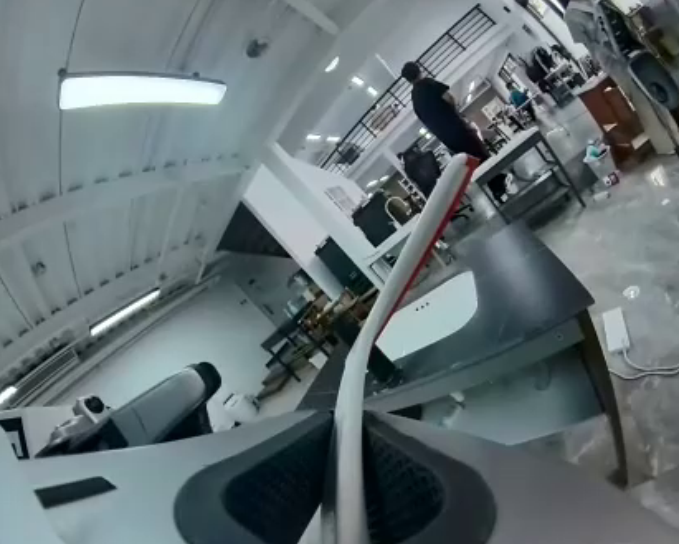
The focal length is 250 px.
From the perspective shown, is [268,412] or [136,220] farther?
[268,412]

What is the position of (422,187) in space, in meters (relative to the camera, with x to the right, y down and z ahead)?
(1.007, -1.044, 2.939)

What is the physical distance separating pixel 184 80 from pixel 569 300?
7.094 ft

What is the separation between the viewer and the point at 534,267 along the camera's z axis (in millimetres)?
423

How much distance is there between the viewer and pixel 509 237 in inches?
24.11

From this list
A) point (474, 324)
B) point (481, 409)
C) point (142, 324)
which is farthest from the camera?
point (142, 324)

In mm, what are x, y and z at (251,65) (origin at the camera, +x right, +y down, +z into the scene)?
(-815, -1939, 1936)

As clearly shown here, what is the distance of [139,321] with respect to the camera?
3.87 meters

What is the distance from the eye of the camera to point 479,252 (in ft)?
2.31

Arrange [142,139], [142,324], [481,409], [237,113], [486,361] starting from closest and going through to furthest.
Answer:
1. [486,361]
2. [481,409]
3. [142,139]
4. [237,113]
5. [142,324]

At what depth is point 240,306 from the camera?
17.581 feet

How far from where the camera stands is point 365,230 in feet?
10.36

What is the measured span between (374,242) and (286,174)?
134.6 cm

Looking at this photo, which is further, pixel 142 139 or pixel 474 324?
pixel 142 139

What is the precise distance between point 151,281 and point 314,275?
2.76 meters

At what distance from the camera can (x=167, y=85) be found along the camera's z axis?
124.5 centimetres

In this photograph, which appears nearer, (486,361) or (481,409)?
(486,361)

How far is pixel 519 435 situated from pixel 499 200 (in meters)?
1.98

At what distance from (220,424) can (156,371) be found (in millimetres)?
1536

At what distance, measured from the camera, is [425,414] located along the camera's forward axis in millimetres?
1030

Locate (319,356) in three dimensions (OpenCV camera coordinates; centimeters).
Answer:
(-28.9, 121.4, 348.5)

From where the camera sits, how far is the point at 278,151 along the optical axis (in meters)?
2.85

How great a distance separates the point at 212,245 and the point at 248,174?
5.108 ft
